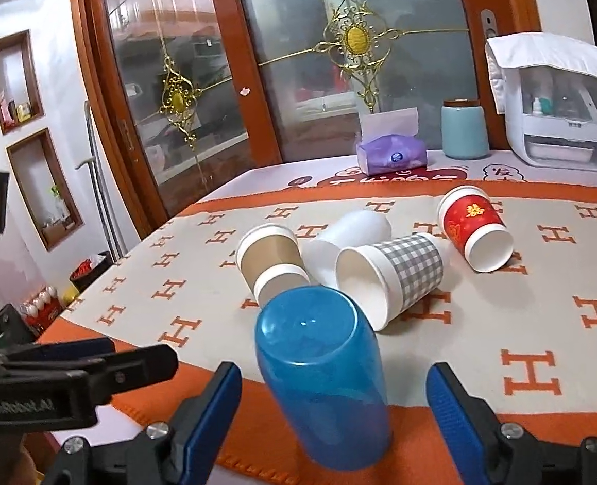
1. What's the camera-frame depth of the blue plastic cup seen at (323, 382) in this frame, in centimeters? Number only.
11.8
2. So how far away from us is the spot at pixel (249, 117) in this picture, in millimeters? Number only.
922
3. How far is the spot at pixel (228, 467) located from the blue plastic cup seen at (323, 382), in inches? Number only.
4.9
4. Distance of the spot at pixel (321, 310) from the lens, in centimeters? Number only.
14.4
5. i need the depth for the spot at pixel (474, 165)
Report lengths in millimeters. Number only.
581
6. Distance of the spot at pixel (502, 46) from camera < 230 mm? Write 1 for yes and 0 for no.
0
